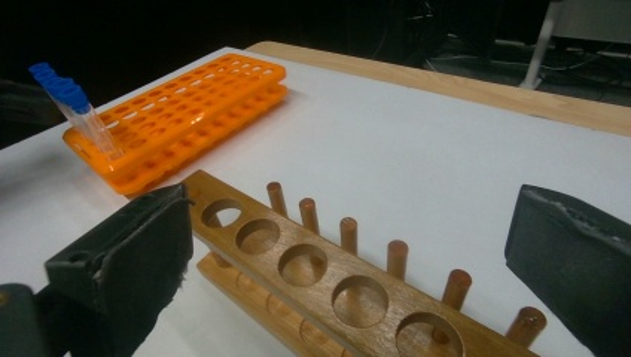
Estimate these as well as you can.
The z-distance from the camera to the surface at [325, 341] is 0.19m.
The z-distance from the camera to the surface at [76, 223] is 0.31m.
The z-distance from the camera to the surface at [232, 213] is 0.30m.
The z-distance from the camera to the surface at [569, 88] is 1.49m.
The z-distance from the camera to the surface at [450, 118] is 0.37m.
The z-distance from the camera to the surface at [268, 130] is 0.40m.
